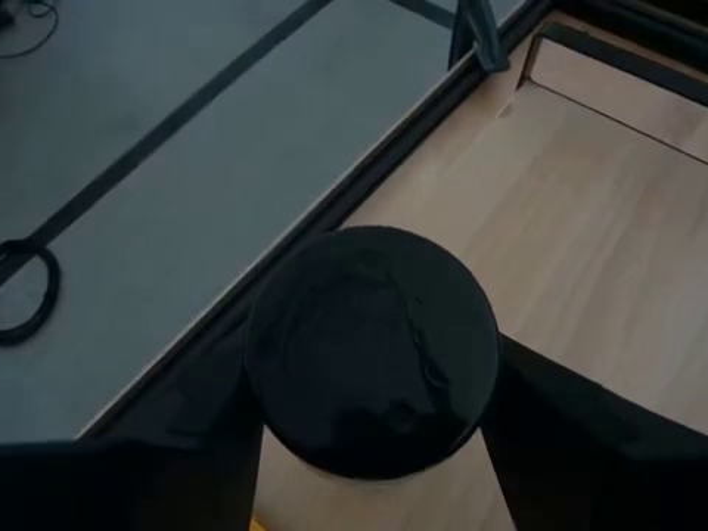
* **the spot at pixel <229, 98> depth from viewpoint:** 1517 mm
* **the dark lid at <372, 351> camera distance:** 78 mm
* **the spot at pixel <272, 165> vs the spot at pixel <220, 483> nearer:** The spot at pixel <220, 483>
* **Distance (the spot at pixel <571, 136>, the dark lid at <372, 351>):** 396 mm
